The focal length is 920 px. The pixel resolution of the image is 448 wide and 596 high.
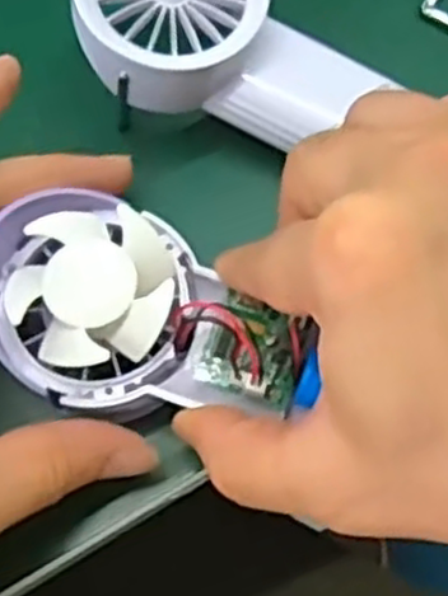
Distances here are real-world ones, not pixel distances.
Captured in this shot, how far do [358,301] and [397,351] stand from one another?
1.3 cm

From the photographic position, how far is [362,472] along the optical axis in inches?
8.06

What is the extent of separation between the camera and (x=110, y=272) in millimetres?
260

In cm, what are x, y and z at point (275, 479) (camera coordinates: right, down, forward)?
(1.3, 4.5, 22.8)

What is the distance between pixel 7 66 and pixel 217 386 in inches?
4.41

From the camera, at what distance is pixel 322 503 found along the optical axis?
217mm

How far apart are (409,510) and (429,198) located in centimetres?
6.8

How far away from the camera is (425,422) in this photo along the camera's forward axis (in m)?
0.189

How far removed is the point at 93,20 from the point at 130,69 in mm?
19

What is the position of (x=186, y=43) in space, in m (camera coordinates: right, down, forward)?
(-0.012, -0.082, 0.291)

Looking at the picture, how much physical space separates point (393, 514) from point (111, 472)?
9.3 centimetres

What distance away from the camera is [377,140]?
220 millimetres

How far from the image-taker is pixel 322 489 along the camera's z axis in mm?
216

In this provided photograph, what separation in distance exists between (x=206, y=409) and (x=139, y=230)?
2.16 inches

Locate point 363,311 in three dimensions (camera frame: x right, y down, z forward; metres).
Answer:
(0.029, 0.003, 0.188)

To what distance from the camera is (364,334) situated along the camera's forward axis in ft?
0.621

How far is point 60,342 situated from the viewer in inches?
10.29

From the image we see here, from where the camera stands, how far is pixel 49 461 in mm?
252
